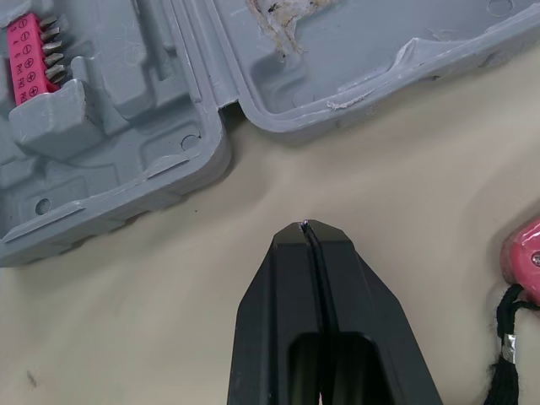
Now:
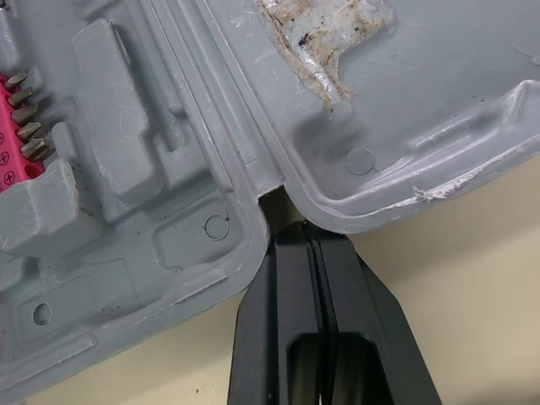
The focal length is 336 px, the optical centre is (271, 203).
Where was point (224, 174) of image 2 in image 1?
moved
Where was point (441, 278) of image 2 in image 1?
hidden
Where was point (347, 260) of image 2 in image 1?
on the gripper
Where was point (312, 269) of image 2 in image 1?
on the gripper
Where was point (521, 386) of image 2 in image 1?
out of view
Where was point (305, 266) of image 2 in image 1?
on the gripper
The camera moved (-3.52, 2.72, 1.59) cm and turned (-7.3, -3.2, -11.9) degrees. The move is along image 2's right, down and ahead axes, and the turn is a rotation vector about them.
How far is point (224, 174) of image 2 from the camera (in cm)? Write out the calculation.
Match in image 1: it moved, so can't triangulate
Depth by eye ≈ 8.6 cm
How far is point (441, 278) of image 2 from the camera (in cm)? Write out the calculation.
Match in image 1: hidden, so can't triangulate
Depth by eye ≈ 9.6 cm
